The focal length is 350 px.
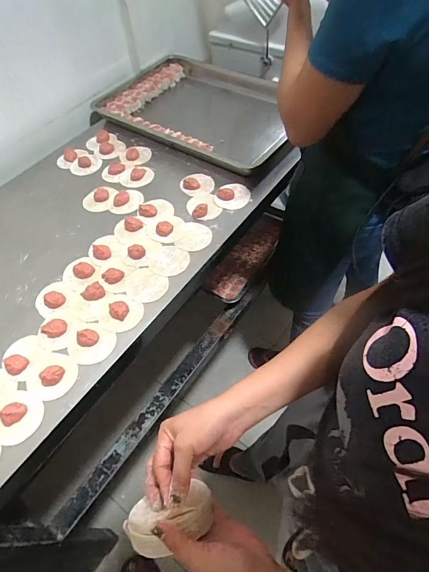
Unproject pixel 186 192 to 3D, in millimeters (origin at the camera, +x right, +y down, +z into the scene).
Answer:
(-66, -227, 844)

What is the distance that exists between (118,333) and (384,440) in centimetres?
50.6

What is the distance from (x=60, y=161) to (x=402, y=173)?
0.837 metres

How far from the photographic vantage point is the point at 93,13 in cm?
101.6

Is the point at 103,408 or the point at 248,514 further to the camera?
the point at 103,408

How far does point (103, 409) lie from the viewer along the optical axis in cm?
131.6

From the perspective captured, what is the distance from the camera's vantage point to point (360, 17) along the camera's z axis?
1.357ft

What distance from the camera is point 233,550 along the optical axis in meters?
0.333

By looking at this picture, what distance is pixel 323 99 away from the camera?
582 mm

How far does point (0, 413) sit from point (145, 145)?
2.482 ft

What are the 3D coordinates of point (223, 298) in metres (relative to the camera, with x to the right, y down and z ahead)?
(0.026, 0.037, 1.043)

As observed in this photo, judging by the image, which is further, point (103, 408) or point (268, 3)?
point (103, 408)

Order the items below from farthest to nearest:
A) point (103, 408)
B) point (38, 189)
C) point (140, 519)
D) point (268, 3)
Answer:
point (103, 408) → point (268, 3) → point (38, 189) → point (140, 519)

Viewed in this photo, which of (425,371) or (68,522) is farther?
(68,522)

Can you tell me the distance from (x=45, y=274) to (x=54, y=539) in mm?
565

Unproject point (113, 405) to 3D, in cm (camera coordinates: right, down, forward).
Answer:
(-38.7, 45.8, 133.6)

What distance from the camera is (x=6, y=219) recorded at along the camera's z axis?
84.5 cm

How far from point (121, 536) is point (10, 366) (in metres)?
0.800

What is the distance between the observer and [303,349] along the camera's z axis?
1.284ft

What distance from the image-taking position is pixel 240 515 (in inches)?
44.59

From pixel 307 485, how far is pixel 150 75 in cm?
120.4

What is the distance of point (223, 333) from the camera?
1009 mm

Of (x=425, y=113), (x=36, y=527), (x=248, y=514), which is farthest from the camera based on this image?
(x=248, y=514)
